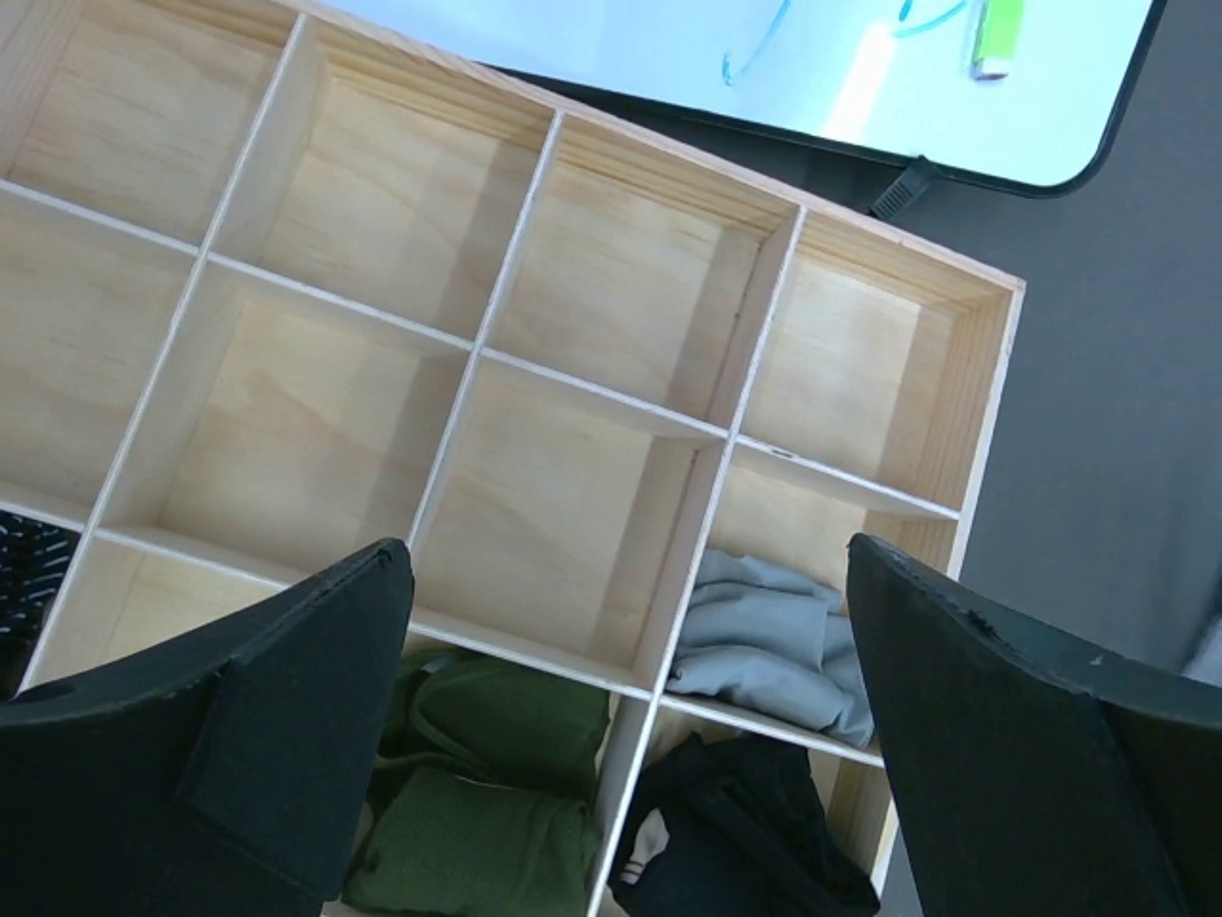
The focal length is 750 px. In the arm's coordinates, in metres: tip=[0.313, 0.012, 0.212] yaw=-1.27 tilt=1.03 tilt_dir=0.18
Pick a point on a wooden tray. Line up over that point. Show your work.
Wooden tray: at (249, 386)
Spot straight below the gripper: (552, 563)
Error right in the image: about -0.133 m
Error up in the image: about 0.076 m
Image right, in the arm's axes = (cos(yaw), sin(yaw)) = (cos(-1.27), sin(-1.27)) = (0.296, -0.955)
Image up, in the arm's axes = (-sin(yaw), cos(yaw)) = (0.955, 0.296)
Move = error right * image right + error up * image up = -0.133 * (0.296, -0.955) + 0.076 * (0.955, 0.296) = (0.033, 0.150) m
Goal = tip + move = (0.313, 0.012) + (0.033, 0.150) = (0.346, 0.162) m
Length of the move = sqrt(0.033^2 + 0.150^2) = 0.154 m
Lined up to begin with (within 0.02 m)? 0.154 >= 0.02, so no
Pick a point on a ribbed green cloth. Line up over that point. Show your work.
Ribbed green cloth: at (464, 845)
Spot straight below the gripper: (552, 563)
Error right in the image: about -0.034 m
Error up in the image: about -0.104 m
Image right, in the arm's axes = (cos(yaw), sin(yaw)) = (cos(-1.27), sin(-1.27)) = (0.296, -0.955)
Image up, in the arm's axes = (-sin(yaw), cos(yaw)) = (0.955, 0.296)
Move = error right * image right + error up * image up = -0.034 * (0.296, -0.955) + (-0.104) * (0.955, 0.296) = (-0.109, 0.002) m
Goal = tip + move = (0.313, 0.012) + (-0.109, 0.002) = (0.204, 0.014) m
Length of the move = sqrt((-0.109)^2 + 0.002^2) = 0.109 m
Lined up to begin with (within 0.02 m)? 0.109 >= 0.02, so no
